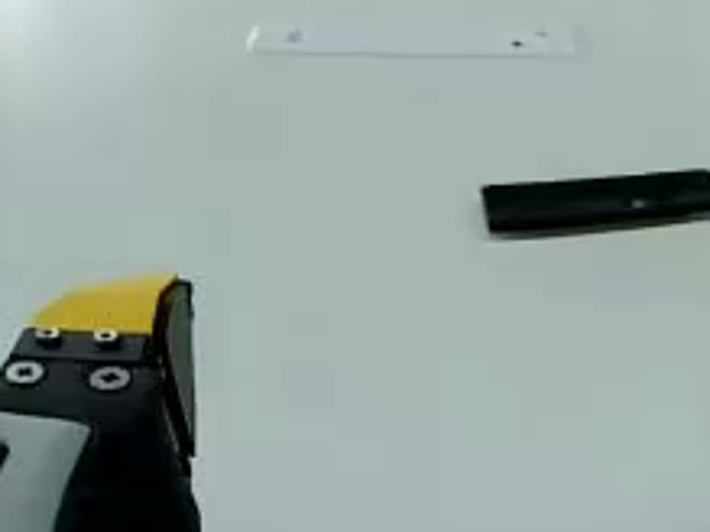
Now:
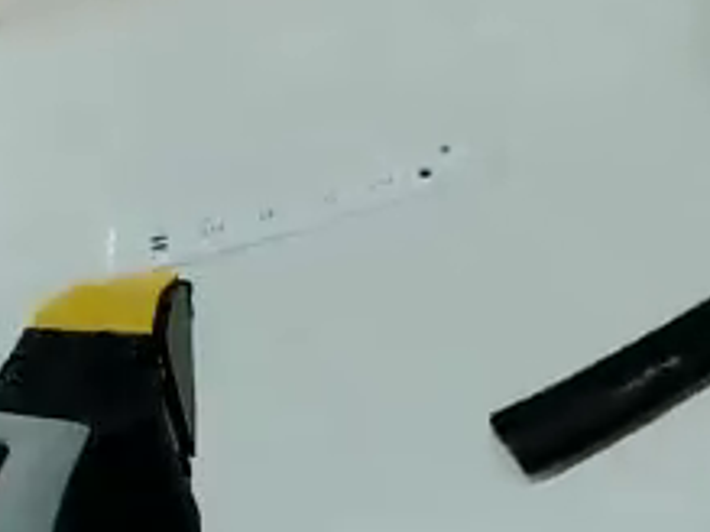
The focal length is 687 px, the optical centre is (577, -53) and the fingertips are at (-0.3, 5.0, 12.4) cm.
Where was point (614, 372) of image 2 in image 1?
[587, 191]
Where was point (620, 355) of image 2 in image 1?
[597, 181]
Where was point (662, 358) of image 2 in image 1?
[630, 196]
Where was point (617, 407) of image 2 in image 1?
[580, 213]
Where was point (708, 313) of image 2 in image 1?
[678, 179]
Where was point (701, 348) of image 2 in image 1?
[662, 200]
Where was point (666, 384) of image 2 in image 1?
[626, 213]
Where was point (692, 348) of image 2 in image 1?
[655, 197]
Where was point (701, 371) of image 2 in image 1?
[658, 214]
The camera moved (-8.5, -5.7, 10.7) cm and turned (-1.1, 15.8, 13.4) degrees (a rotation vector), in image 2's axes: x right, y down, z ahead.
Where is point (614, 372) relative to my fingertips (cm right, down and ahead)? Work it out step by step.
In image 1: (587, 191)
Lens distortion: too large to triangulate
Depth by eye: about 28.4 cm
Right of the camera: about 1.8 cm
Down from the camera: about 20.4 cm
From the fingertips = (right, down, depth) - fingertips = (1.8, 20.4, 28.4) - (-0.3, 5.0, 12.4) = (2.1, 15.4, 16.0) cm
Would the fingertips close on that exact spot? no
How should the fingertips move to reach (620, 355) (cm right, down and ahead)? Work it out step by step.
In image 1: (597, 181)
Lens distortion: too large to triangulate
Depth by eye: about 29.4 cm
Right of the camera: about 2.1 cm
Down from the camera: about 20.0 cm
From the fingertips = (right, down, depth) - fingertips = (2.1, 20.0, 29.4) - (-0.3, 5.0, 12.4) = (2.4, 15.0, 17.0) cm
Would the fingertips close on that exact spot? no
